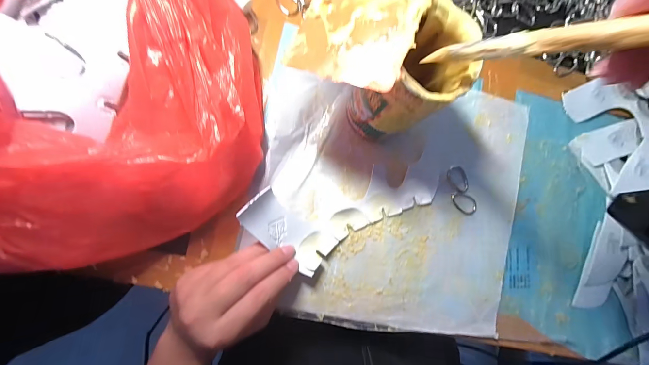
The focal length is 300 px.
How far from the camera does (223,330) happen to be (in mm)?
219

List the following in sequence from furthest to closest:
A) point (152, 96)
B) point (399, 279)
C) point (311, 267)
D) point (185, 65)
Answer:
point (399, 279)
point (311, 267)
point (152, 96)
point (185, 65)

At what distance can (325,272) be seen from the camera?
11.54 inches

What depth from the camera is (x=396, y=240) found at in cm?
30.4

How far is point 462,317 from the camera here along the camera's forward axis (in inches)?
12.12

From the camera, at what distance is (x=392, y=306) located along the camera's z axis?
30.0 centimetres

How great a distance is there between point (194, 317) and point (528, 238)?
33.3 centimetres

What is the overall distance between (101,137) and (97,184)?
1.71 inches

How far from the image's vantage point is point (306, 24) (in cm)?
21.1

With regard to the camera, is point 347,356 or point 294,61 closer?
point 294,61

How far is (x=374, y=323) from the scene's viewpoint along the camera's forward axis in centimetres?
29.4

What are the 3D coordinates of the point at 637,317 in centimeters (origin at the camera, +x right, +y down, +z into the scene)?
(33.3, 14.3, 32.4)

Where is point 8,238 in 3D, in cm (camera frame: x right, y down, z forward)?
(-18.6, 3.3, 17.9)

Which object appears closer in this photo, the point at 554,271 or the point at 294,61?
the point at 294,61

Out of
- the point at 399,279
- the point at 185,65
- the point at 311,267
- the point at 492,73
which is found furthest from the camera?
the point at 492,73

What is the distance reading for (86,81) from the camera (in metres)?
0.205

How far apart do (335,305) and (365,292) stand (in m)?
0.032

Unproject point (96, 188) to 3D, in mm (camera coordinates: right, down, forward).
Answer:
(-148, 4, 197)

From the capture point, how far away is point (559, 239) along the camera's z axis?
1.083 ft

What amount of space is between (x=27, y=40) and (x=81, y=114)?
0.048 meters

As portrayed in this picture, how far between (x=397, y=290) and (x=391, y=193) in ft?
0.316

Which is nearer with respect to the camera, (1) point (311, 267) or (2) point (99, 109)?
(2) point (99, 109)

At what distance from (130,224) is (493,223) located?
339 millimetres
